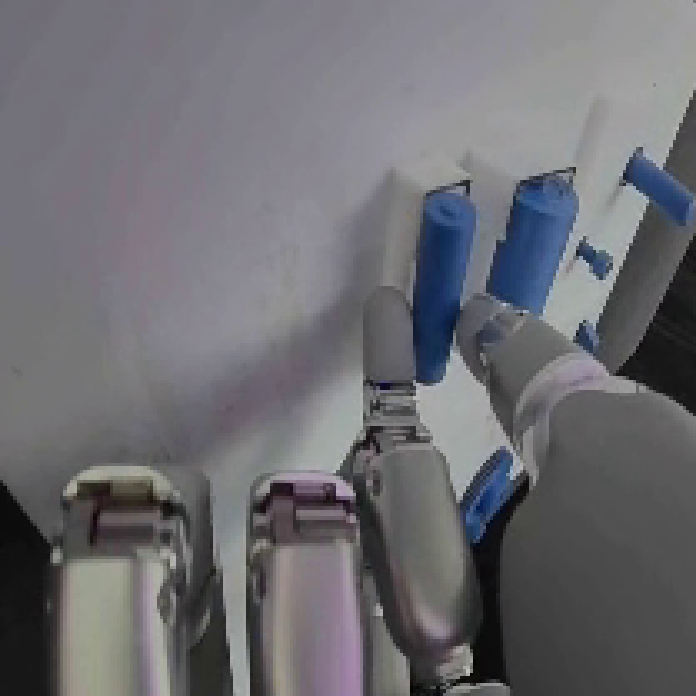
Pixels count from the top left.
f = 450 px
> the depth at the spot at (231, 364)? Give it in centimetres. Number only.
12
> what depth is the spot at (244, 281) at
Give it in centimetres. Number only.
11
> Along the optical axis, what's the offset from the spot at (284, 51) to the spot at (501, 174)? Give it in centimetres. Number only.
4
